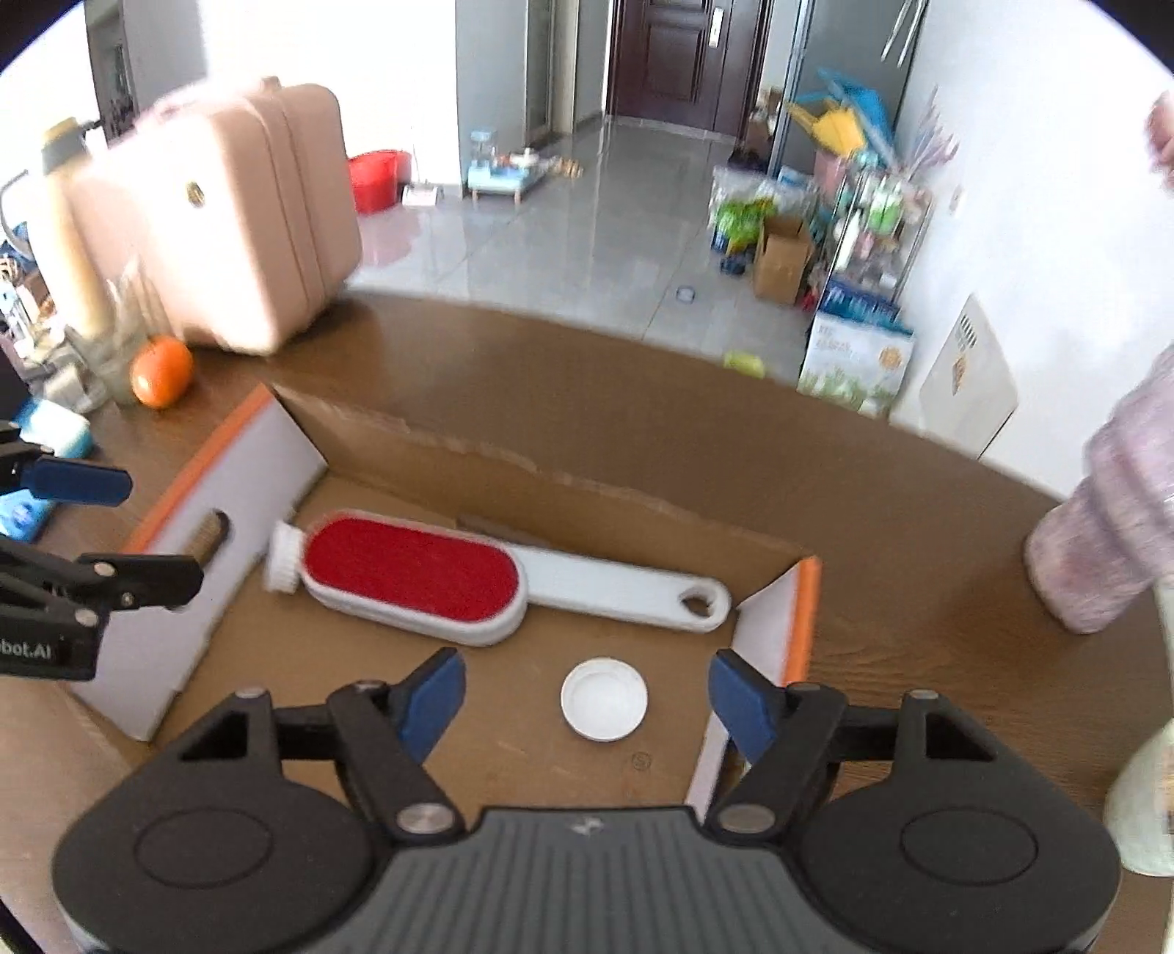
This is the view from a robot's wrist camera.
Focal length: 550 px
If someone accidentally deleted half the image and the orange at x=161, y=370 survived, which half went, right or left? right
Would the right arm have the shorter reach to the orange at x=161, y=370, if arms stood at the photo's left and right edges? no
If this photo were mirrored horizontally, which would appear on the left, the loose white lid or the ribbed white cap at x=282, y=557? the loose white lid
